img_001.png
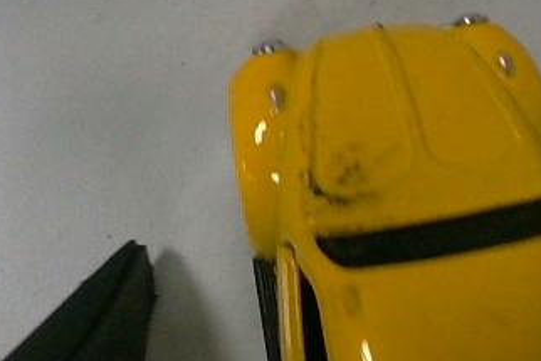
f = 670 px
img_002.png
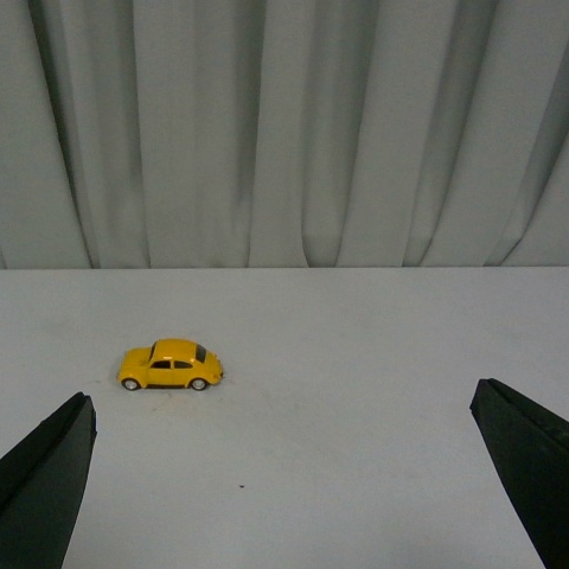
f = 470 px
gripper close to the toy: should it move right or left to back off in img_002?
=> right
